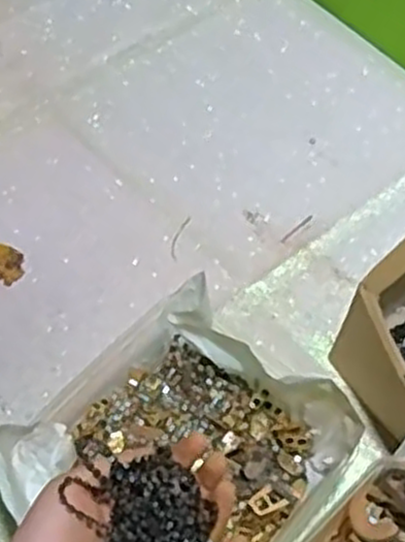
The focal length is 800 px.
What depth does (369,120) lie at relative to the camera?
0.717 meters

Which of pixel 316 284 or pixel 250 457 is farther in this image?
pixel 316 284

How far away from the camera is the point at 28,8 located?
76.3cm

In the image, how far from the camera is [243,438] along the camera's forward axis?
533mm

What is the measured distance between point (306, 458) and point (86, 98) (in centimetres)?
38.4

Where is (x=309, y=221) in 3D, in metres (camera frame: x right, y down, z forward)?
(0.088, -0.041, 0.666)

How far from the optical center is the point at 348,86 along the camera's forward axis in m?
0.737

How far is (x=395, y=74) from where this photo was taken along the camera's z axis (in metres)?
0.747

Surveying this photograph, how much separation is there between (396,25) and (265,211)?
228mm

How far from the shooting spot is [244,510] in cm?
50.5

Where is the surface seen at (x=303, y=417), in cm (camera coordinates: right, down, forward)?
(6.5, 9.5, 52.9)

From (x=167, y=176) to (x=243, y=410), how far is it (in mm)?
235

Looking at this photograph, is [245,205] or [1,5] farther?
[1,5]

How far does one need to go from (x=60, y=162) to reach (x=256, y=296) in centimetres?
20.8

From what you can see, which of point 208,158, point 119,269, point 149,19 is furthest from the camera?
point 149,19

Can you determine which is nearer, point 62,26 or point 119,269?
point 119,269

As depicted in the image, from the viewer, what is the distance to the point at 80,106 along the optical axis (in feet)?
2.356

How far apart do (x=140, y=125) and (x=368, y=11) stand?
0.801 ft

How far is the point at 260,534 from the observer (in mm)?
496

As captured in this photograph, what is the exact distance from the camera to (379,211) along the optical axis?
26.47 inches

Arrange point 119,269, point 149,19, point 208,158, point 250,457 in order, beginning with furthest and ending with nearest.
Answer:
point 149,19, point 208,158, point 119,269, point 250,457

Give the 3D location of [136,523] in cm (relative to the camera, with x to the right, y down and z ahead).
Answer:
(-3.3, 12.5, 39.9)

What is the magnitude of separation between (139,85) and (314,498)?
1.326ft
